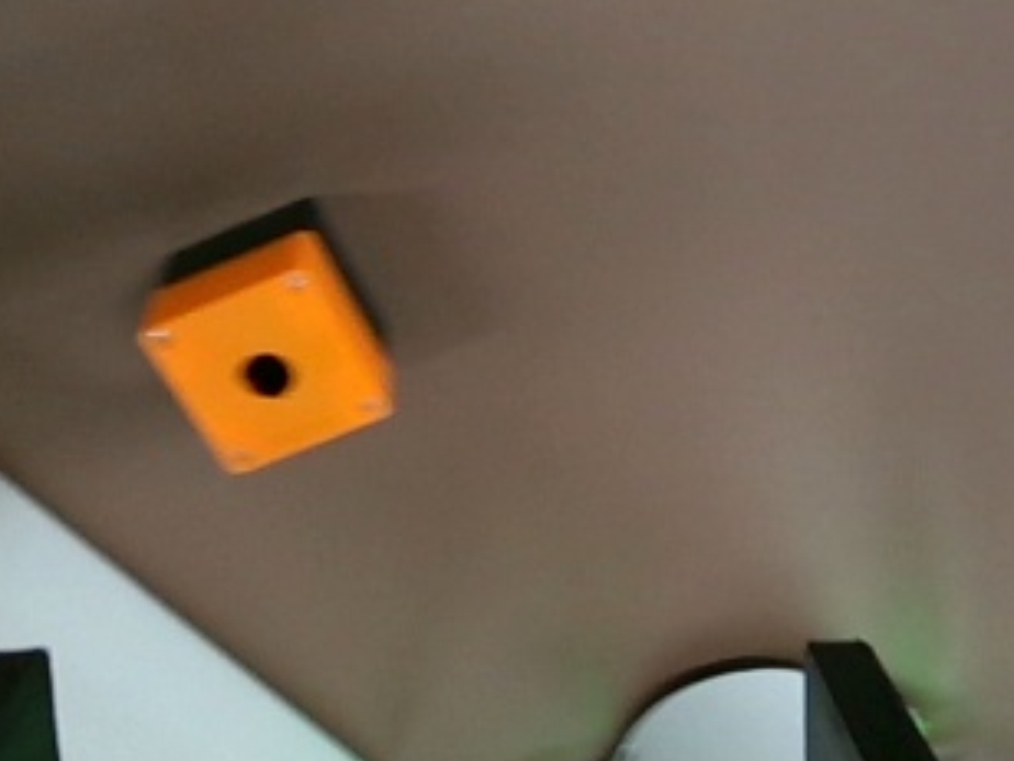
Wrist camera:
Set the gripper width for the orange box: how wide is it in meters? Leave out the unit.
0.082

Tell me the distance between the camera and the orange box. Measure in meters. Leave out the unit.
0.501

